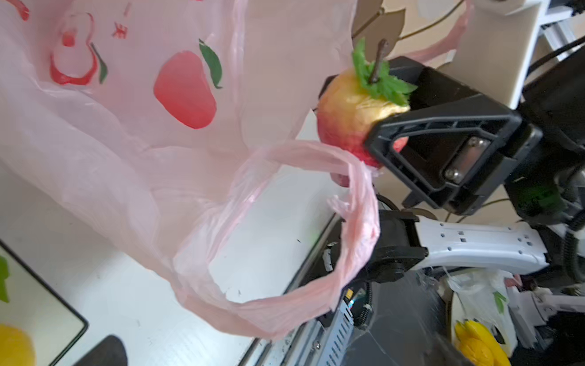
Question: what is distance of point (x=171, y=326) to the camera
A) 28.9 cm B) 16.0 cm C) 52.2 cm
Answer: A

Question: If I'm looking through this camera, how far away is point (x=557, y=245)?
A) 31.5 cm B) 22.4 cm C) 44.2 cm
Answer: C

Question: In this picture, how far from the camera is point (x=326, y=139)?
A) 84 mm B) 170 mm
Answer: B

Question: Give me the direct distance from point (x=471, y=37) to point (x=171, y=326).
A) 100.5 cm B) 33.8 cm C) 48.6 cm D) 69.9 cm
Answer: B

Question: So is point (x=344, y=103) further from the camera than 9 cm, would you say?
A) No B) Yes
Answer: B

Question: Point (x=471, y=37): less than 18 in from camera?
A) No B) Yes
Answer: B

